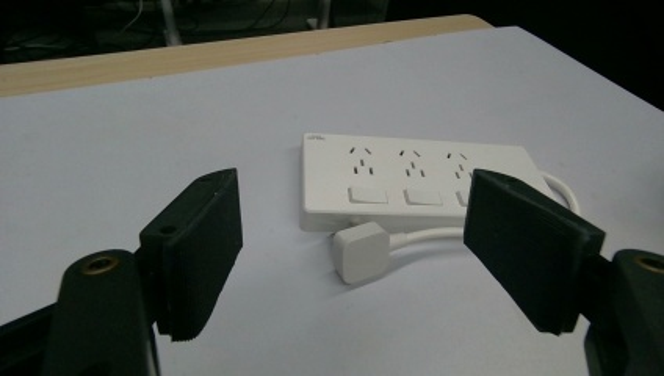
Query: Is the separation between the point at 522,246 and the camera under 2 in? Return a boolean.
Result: false
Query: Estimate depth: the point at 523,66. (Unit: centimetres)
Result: It's roughly 48.8 cm from the lens.
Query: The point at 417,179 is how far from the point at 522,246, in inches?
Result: I get 7.7 in.
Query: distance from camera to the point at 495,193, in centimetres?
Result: 9.1 cm, roughly.
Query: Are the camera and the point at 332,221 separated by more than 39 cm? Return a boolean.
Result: false
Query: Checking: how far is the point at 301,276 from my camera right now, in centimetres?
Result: It's about 23.7 cm away.
